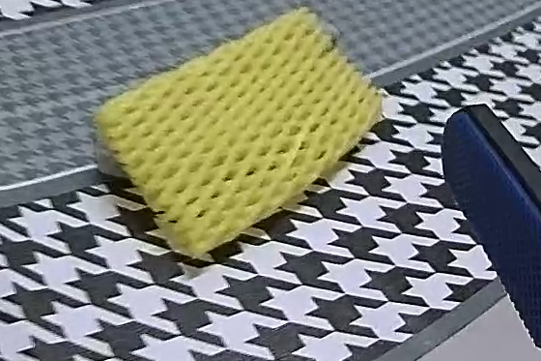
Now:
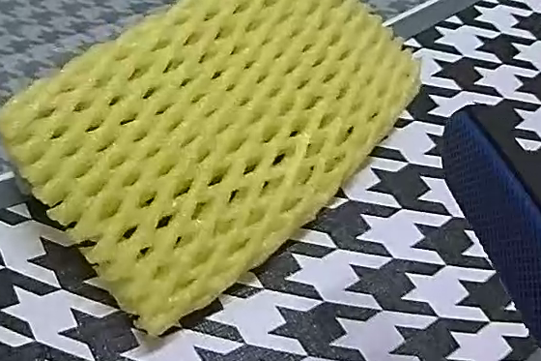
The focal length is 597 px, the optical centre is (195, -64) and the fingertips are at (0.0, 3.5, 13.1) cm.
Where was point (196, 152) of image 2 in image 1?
[226, 141]
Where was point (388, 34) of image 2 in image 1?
[362, 80]
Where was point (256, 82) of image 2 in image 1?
[266, 101]
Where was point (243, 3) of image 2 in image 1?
[260, 51]
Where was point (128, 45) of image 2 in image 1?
[185, 73]
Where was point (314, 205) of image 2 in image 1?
[305, 181]
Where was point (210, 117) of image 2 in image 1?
[235, 120]
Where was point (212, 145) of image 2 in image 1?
[236, 138]
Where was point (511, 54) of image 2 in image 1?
[459, 101]
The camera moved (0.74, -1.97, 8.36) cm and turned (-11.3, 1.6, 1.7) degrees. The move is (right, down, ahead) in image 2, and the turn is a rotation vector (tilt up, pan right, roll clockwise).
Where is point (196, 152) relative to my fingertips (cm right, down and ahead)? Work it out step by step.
In image 1: (226, 141)
Lens distortion: small
Corrected for the turn = (226, 141) rotated by (11.3, -1.6, -1.7) degrees = (212, 15)
Shift in y = 15 − 152 = -137 px
Pixels from centre = 15 − (-64) = 79 px
Depth = (focal length × move down − pixels from centre × move ahead) / shift = (597 × (-1.97) − 79 × 8.36) / (-137) = (-1176.09 − 660.44) / (-137) = -1836.53 / (-137) = 13.4 cm
Right of the camera ≈ 0.0 cm
Down from the camera ≈ 5.1 cm
Offset = (right, down, depth) − fingertips = (0.0, 5.1, 13.4) − (0.0, 3.5, 13.1) = (0.0, 1.6, 0.3) cm
Is that point where the fingertips would close? maybe
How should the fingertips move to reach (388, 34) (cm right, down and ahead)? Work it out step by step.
In image 1: (362, 80)
Lens distortion: small
Corrected for the turn = (362, 80) rotated by (11.3, -1.6, -1.7) degrees = (342, -46)
Shift in y = -46 − 34 = -80 px
Pixels from centre = -46 − (-64) = 18 px
Depth = (focal length × move down − pixels from centre × move ahead) / shift = (597 × (-1.97) − 18 × 8.36) / (-80) = (-1176.09 − 150.48) / (-80) = -1326.57 / (-80) = 16.6 cm
Right of the camera ≈ 5.6 cm
Down from the camera ≈ 2.8 cm
Offset = (right, down, depth) − fingertips = (5.6, 2.8, 16.6) − (0.0, 3.5, 13.1) = (5.6, -0.7, 3.5) cm
Is that point where the fingertips would close? no
